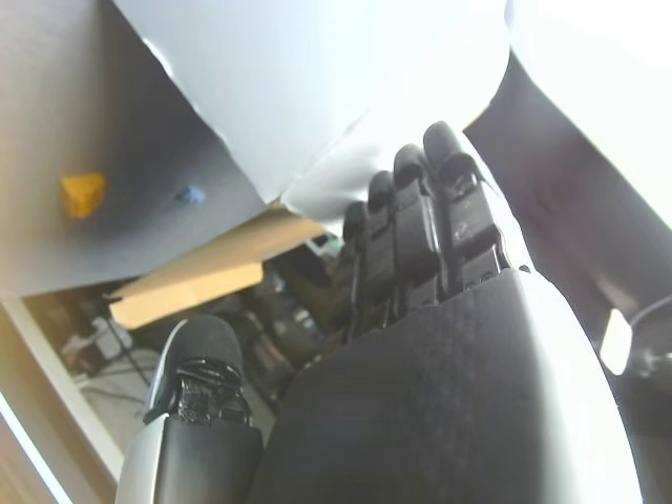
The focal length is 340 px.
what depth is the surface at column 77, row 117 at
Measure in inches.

9.7in

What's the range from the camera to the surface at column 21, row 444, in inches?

17.9in

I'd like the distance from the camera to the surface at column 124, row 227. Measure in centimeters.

39.2cm

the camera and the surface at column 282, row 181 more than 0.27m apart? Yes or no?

No

